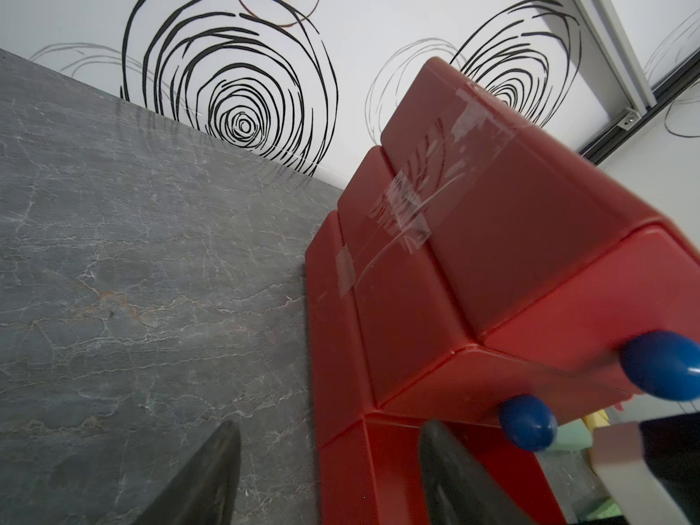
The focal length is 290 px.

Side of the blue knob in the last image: right.
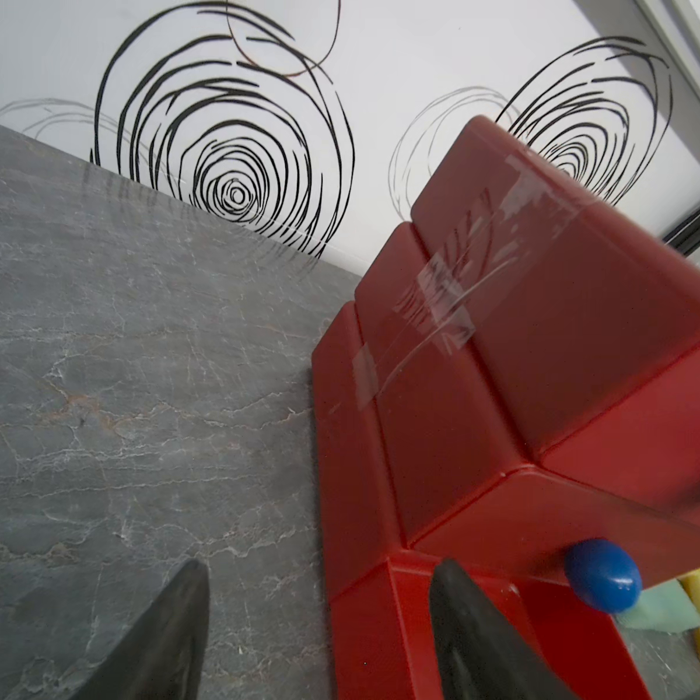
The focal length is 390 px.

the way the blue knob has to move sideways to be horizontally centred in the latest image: left.
